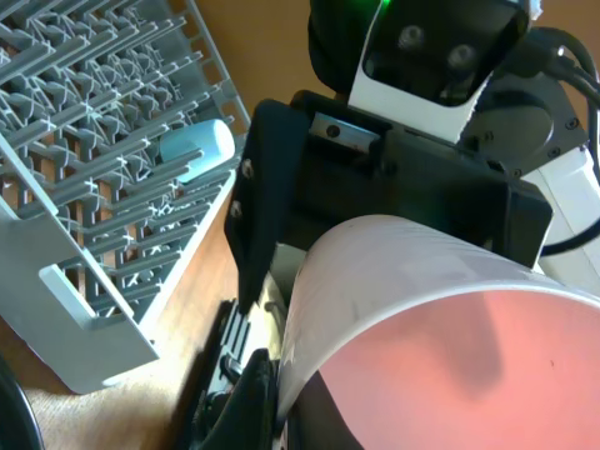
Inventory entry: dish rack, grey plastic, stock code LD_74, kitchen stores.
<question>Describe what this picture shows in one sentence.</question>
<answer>A black robotic gripper holds a cup that is white outside and pink inside, near a grey dish rack with a light-blue cup-like item in it, while another robot arm is visible above.</answer>
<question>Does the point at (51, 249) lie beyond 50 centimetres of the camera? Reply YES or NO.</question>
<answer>NO</answer>
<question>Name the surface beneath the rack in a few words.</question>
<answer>A brown, wood-like surface</answer>
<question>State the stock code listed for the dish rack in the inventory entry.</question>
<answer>The stock code listed for the dish rack is LD_74.</answer>
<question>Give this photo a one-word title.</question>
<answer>Gripper</answer>
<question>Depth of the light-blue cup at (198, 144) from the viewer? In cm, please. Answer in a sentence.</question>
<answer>The light-blue cup at (198, 144) is at a depth of 54.5 centimetres.</answer>
